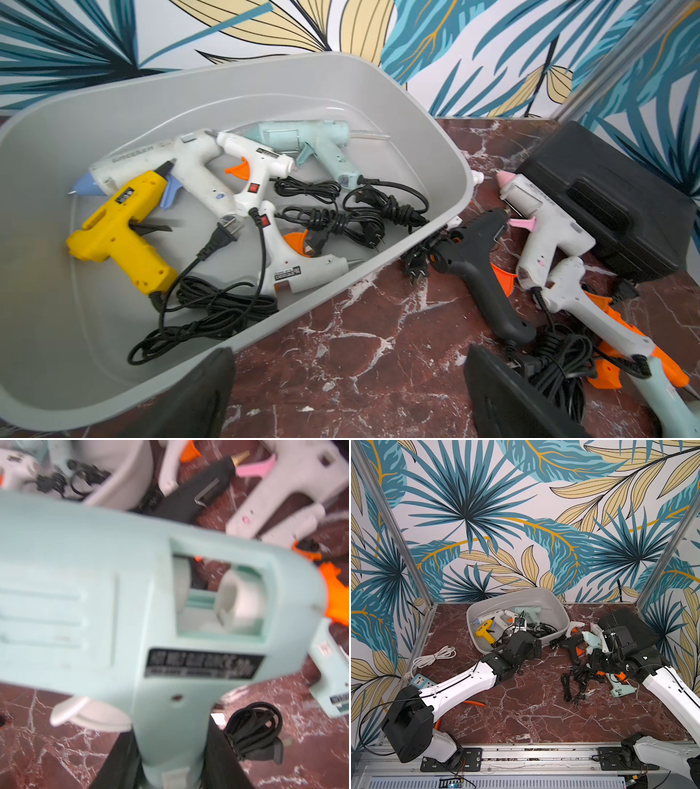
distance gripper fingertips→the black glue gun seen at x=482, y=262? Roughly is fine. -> My estimate: 11 inches.
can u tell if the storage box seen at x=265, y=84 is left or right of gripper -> Looks like left.
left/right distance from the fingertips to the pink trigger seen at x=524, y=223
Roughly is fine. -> Approximately 11 inches right.
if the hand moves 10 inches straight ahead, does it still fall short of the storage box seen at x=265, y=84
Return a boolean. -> True
